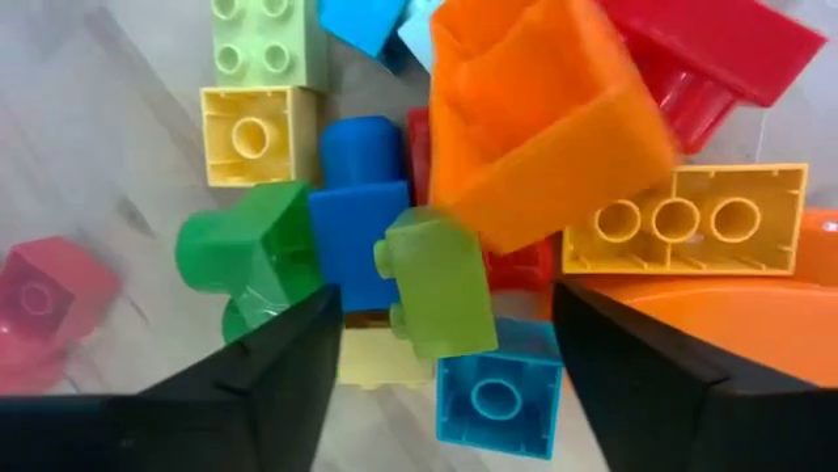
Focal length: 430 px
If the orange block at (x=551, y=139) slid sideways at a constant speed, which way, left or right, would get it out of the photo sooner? Right
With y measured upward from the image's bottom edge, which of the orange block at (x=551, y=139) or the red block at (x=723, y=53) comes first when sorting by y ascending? The orange block
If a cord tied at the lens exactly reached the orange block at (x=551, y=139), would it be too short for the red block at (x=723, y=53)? Yes
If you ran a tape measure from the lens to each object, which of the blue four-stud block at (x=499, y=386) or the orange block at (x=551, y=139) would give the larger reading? The blue four-stud block
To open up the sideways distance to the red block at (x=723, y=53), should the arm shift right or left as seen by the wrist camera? Left
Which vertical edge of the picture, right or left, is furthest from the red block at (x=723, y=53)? Left
